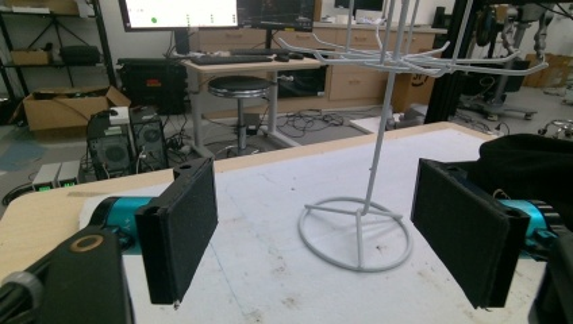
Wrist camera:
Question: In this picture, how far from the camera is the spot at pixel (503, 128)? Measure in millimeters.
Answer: Looks like 2968 millimeters.

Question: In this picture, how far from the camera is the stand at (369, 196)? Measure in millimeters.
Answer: Looks like 344 millimeters.

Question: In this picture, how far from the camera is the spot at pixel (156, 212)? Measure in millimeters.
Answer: Looks like 67 millimeters.

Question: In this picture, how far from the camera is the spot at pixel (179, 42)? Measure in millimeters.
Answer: Looks like 1665 millimeters.

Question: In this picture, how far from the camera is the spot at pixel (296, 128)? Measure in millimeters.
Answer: Looks like 2564 millimeters.

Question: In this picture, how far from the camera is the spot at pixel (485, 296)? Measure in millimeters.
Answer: Looks like 70 millimeters.

